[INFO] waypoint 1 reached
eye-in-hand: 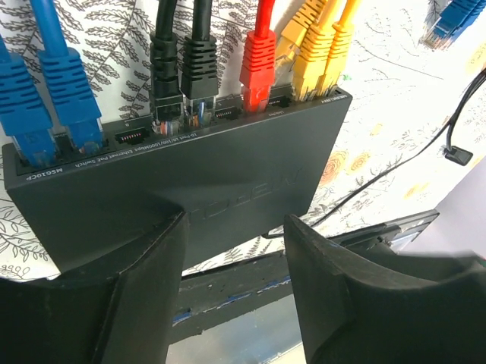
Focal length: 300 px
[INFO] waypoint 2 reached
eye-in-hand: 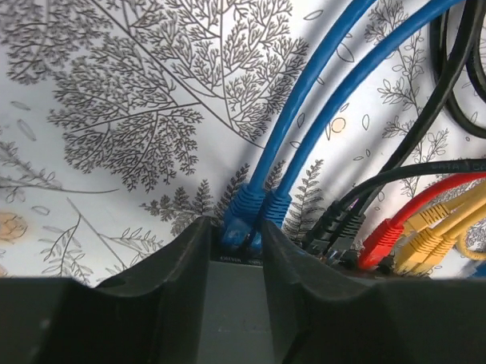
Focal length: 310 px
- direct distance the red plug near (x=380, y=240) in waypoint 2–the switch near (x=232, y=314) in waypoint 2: 3.6 inches
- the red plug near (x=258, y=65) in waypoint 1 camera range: 4.8 inches
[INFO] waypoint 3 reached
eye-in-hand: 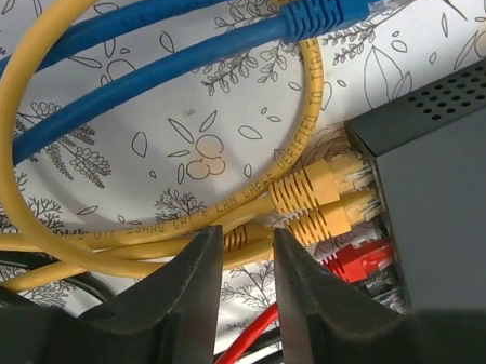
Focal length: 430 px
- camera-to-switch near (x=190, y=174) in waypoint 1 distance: 5.1 inches
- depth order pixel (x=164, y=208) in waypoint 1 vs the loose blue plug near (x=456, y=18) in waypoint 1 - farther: the loose blue plug near (x=456, y=18) in waypoint 1
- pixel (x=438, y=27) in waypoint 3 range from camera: 5.3 inches
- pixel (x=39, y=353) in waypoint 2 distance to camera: 1.1 inches
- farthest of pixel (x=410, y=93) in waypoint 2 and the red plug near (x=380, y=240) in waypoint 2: the red plug near (x=380, y=240) in waypoint 2
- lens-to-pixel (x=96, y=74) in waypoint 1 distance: 4.3 inches
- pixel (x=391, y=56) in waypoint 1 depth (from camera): 7.8 inches
